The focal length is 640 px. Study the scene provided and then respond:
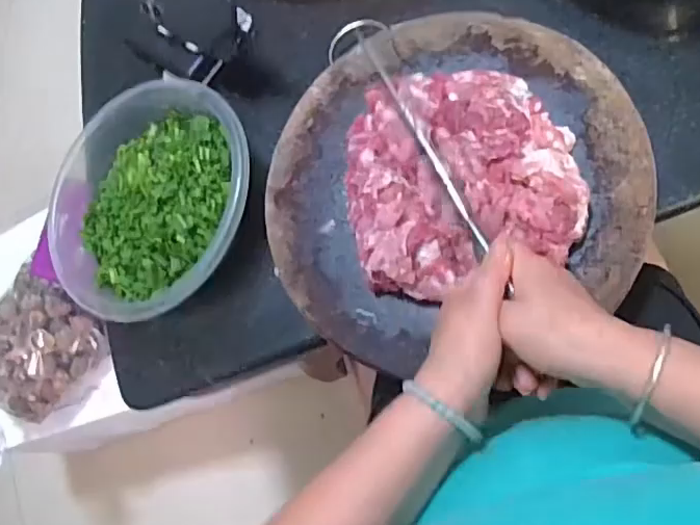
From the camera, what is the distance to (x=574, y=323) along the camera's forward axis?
1.169ft

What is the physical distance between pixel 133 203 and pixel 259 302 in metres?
0.159

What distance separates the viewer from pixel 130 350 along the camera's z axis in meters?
0.637

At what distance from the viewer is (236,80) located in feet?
2.247

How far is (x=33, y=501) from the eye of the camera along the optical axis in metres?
1.281

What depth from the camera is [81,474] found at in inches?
47.89

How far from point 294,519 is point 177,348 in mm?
315

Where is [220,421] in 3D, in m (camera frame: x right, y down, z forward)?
(-0.239, 0.282, 1.114)

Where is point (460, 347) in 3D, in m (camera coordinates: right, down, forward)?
(0.065, 0.050, 0.374)

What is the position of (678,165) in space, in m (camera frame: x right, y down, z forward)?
(0.287, -0.089, 0.507)

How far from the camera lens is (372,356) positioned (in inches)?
20.10

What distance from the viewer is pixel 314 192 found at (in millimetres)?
559

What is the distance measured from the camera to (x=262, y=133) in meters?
0.637

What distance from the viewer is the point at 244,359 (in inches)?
23.82
